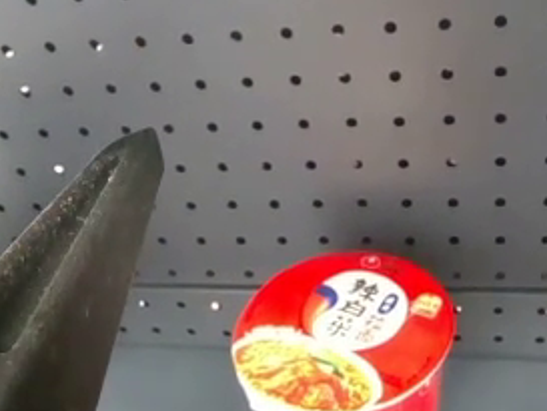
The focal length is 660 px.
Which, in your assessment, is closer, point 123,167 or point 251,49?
point 123,167

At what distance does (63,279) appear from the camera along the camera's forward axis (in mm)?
91

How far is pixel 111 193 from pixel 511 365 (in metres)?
0.342

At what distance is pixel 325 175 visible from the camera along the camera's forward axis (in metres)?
0.349

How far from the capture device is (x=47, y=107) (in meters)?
0.365

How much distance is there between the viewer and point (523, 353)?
15.21 inches

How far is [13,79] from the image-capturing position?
35.9 centimetres

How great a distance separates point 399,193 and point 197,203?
11.5 cm

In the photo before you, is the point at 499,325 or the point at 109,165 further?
the point at 499,325

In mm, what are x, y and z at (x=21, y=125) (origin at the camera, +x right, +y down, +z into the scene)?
(-135, -44, 376)

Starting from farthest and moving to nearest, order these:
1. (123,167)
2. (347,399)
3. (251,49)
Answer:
(251,49) > (347,399) > (123,167)

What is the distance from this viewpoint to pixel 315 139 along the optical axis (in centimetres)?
33.8

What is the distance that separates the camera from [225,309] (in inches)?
16.69

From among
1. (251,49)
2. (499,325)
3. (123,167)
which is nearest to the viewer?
(123,167)

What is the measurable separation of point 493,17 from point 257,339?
178mm

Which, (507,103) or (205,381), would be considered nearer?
(507,103)

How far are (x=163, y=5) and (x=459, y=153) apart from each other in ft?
0.527

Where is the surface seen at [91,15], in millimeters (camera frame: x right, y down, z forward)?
(-86, -92, 327)

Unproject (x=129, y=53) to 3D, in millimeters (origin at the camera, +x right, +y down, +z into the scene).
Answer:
(-70, -75, 333)

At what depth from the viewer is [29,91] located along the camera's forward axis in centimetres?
36.2

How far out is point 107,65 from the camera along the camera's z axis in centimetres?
34.1

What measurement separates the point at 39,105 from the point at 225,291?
0.497 feet

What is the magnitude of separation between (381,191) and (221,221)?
0.096 m
